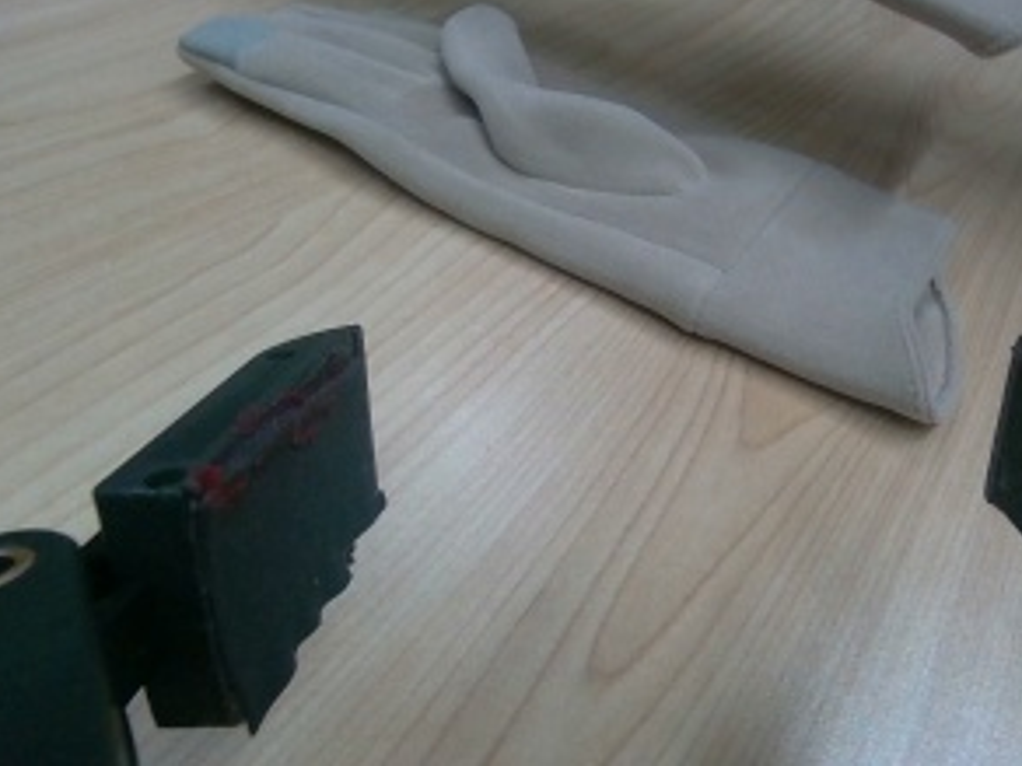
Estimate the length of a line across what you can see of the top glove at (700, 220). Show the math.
True size: about 22.6 cm
Opposite edges: (263, 14), (953, 340)
Size in pixels = sqrt((953 - 263)^2 + (340 - 14)^2) = 763 px
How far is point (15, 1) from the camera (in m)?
0.267
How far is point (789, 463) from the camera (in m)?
0.159
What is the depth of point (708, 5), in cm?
34.3
